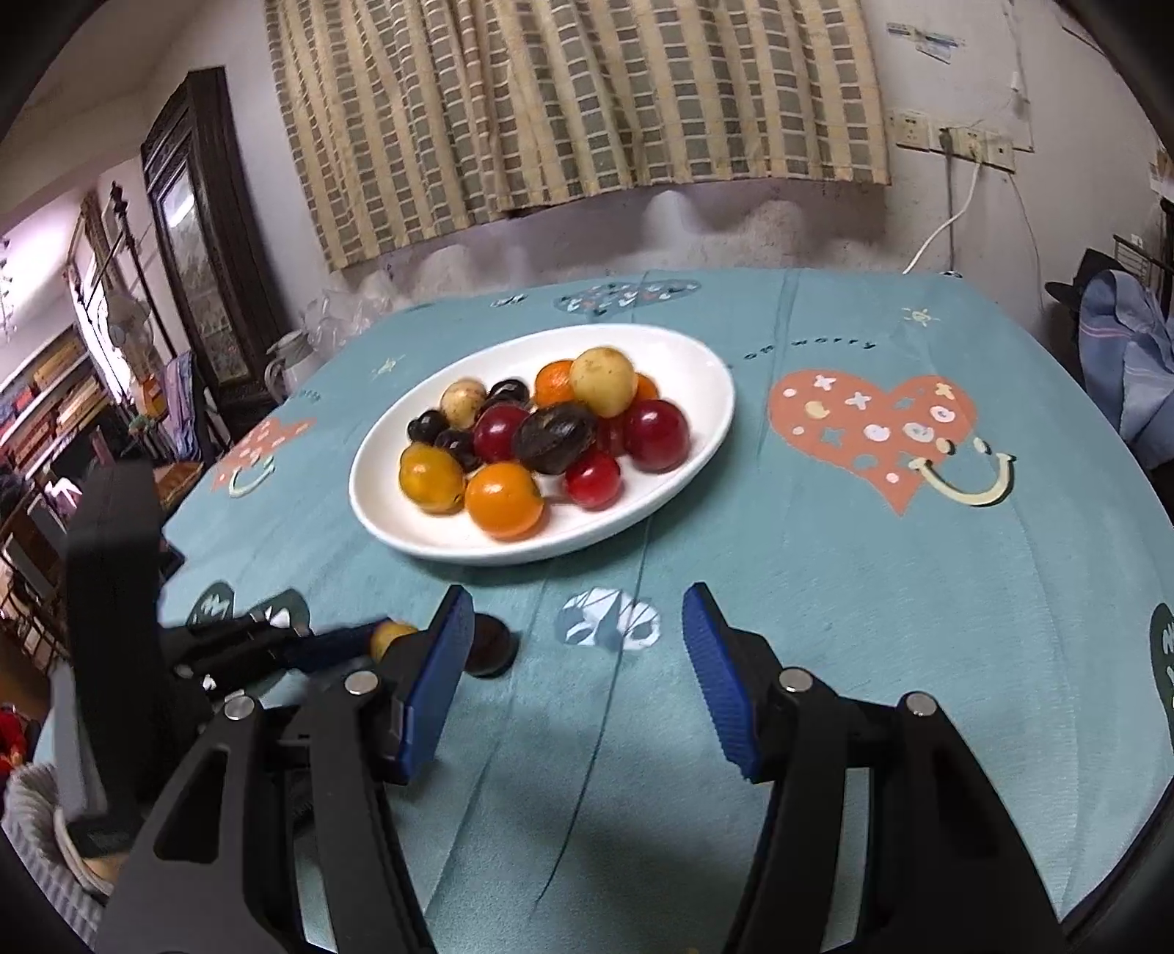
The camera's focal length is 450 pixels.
the white plate or the yellow fruit @ column 601, row 372 nearer camera: The yellow fruit.
the large dark wrinkled fruit @ column 552, row 439 est. width: 41 mm.
the large dark wrinkled fruit @ column 552, row 439 distance from viewpoint: 220 mm.
